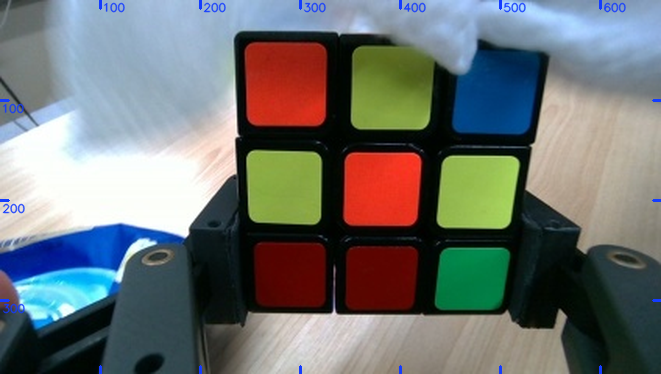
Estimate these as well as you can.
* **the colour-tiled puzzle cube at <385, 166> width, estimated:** 6.2 cm
